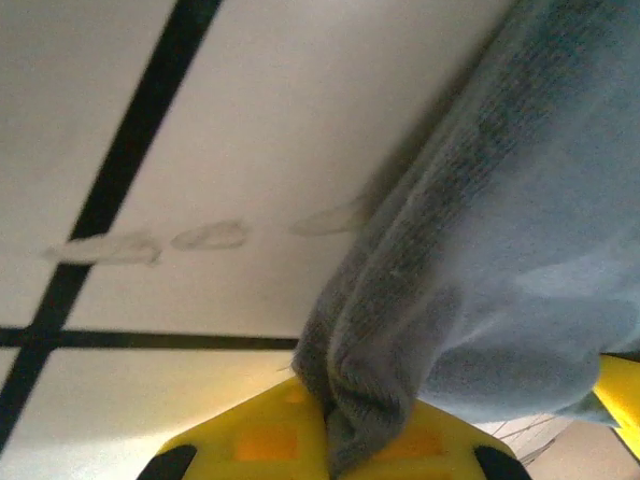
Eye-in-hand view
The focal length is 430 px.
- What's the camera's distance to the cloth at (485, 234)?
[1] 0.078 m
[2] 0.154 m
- [1] 0.078 m
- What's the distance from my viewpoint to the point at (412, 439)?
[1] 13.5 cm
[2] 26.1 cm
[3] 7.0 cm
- [3] 7.0 cm
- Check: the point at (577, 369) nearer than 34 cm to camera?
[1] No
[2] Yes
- [2] Yes
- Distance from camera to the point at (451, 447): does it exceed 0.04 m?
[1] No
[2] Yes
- [2] Yes
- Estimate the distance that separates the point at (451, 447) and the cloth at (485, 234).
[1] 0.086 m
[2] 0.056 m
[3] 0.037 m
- [3] 0.037 m
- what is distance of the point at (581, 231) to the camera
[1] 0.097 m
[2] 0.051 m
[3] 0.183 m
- [1] 0.097 m
